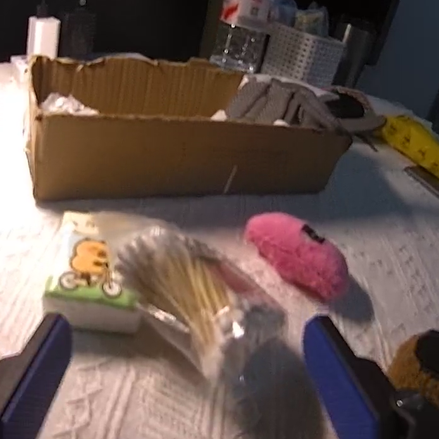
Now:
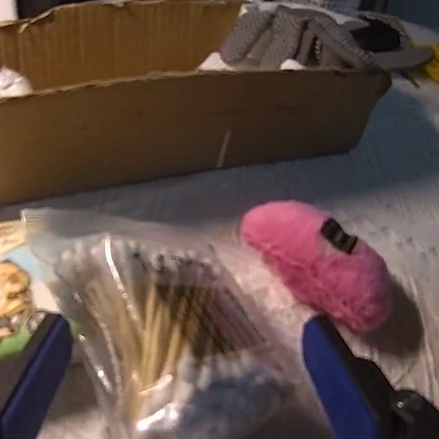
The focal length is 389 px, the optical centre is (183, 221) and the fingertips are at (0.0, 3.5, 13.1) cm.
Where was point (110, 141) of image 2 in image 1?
[158, 160]
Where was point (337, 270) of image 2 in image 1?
[313, 252]
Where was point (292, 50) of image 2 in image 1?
[281, 113]
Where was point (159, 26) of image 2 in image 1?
[182, 83]
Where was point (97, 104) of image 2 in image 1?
[156, 132]
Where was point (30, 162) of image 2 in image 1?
[97, 168]
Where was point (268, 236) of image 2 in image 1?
[266, 232]
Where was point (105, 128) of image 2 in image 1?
[157, 150]
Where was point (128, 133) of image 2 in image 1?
[171, 157]
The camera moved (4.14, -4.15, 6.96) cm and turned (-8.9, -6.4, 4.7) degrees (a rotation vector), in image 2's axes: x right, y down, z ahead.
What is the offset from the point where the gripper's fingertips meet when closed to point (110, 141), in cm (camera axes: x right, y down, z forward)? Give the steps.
Match in image 1: (158, 160)
Lens distortion: small
Corrected for the turn = (158, 160) rotated by (8.9, 6.4, -4.7) degrees = (194, 97)
Parallax in x = 194 − 110 = 84 px
Pixels from centre = 194 − 183 = 11 px
Depth = (focal length × move right − pixels from centre × move ahead) / parallax = (389 × 4.14 − 11 × 6.96) / 84 = (1610.46 − 76.56) / 84 = 1533.9 / 84 = 18.3 cm
Right of the camera ≈ -3.5 cm
Down from the camera ≈ -3.9 cm
Offset = (right, down, depth) − fingertips = (-3.5, -3.9, 18.3) − (0.0, 3.5, 13.1) = (-3.5, -7.4, 5.2) cm
Would closing now pinch that exact spot? no
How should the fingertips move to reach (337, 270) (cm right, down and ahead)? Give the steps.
Match in image 1: (313, 252)
Lens distortion: large, but it has little effect on this depth
Corrected for the turn = (313, 252) rotated by (8.9, 6.4, -4.7) degrees = (363, 178)
Parallax in y = 178 − 270 = -92 px
Pixels from centre = 178 − 221 = -43 px
Depth = (focal length × move down − pixels from centre × move ahead) / parallax = (389 × (-4.15) − (-43) × 6.96) / (-92) = (-1614.35 − (-299.28)) / (-92) = -1315.07 / (-92) = 14.3 cm
Right of the camera ≈ 6.0 cm
Down from the camera ≈ 1.9 cm
Offset = (right, down, depth) − fingertips = (6.0, 1.9, 14.3) − (0.0, 3.5, 13.1) = (6.0, -1.6, 1.2) cm
Would closing now pinch that exact spot? no
